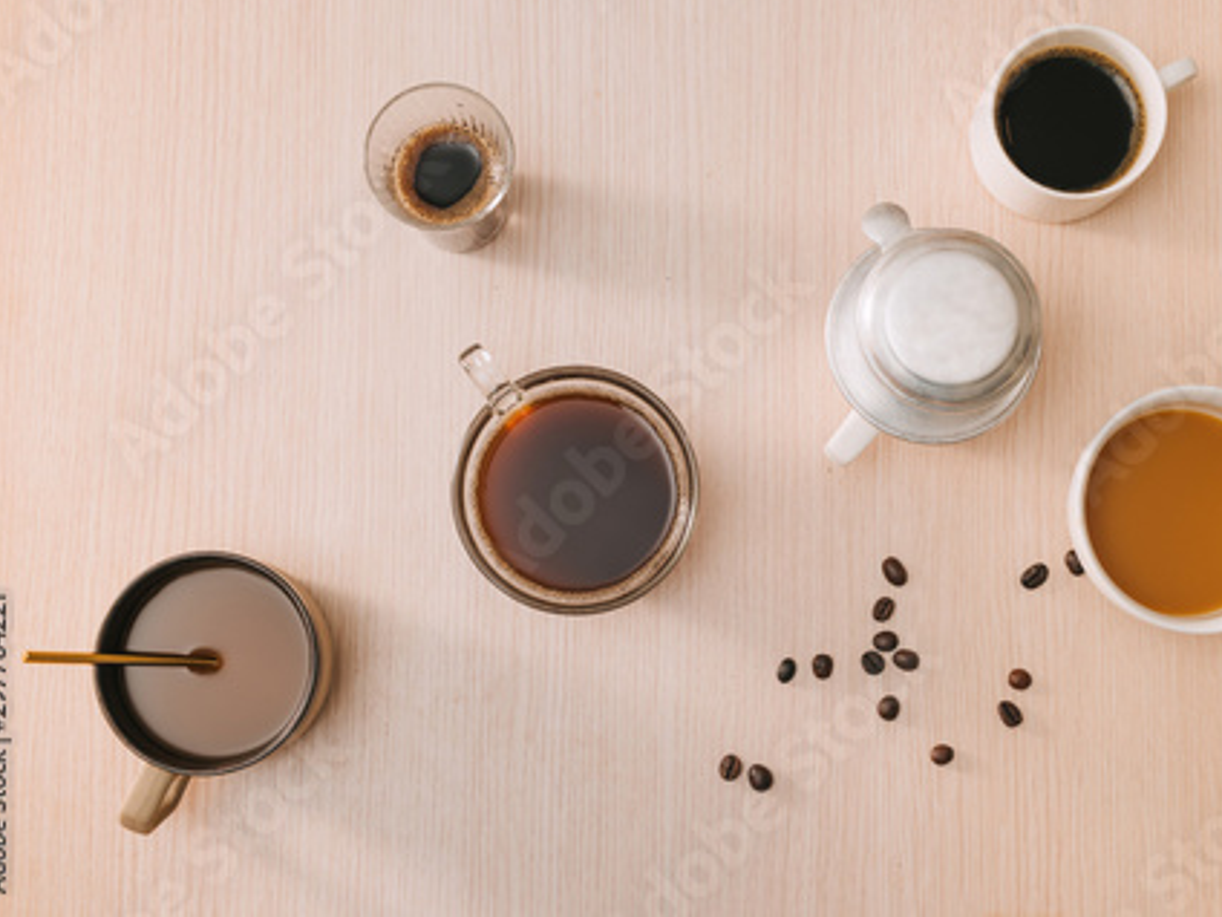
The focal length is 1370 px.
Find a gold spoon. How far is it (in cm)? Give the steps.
Pixel: (125, 658)
Endpoints: (24, 656), (220, 661)
Apparent span = √((220 - 24)² + (661 - 656)²) = 196 px
Physical span ≈ 7.1 cm
Depth = focal length · physical span / apparent span = 1370 · 7.1 / 196 = 49.6 cm
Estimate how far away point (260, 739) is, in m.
0.51
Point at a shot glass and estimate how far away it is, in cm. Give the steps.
Pixel: (442, 165)
Endpoints: (404, 93), (482, 246)
Apparent span = √((482 - 404)² + (246 - 93)²) = 172 px
Physical span ≈ 6.6 cm
Depth = focal length · physical span / apparent span = 1370 · 6.6 / 172 = 52.6 cm
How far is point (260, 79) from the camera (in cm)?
54.1
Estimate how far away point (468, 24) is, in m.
0.54
